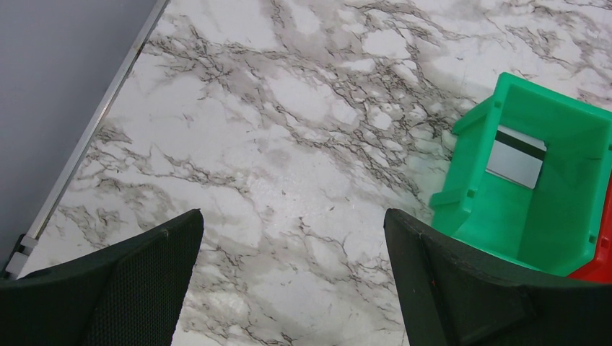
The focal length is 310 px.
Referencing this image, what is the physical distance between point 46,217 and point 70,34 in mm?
194

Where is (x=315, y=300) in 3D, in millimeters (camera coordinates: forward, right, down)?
(326, 6, 129)

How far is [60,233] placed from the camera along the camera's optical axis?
0.33 metres

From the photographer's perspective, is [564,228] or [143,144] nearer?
[564,228]

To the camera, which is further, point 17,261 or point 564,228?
point 17,261

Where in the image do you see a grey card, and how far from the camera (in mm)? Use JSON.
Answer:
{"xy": [516, 160], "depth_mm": 355}

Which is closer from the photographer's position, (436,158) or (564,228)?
(564,228)

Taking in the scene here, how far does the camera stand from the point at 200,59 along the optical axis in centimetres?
36.5

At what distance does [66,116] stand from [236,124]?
0.19 metres

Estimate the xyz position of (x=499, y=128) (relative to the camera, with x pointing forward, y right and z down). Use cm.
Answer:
(36.0, 22.1, -5.6)

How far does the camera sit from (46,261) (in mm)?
320

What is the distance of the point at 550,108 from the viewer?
0.30 metres

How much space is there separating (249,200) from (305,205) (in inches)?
2.41

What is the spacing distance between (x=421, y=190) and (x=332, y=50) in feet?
0.64

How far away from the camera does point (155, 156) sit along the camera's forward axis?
13.53 inches

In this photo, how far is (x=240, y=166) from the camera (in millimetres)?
346

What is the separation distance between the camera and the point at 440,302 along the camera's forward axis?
0.09m

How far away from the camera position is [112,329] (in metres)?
0.08
